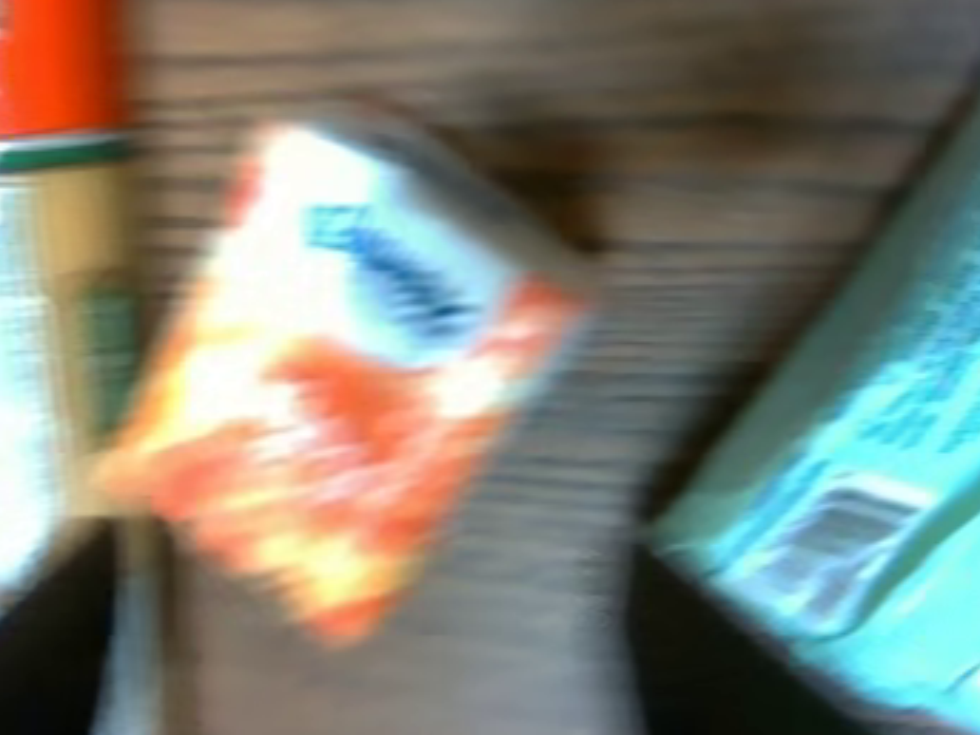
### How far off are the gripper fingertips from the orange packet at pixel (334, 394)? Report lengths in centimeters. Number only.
4.5

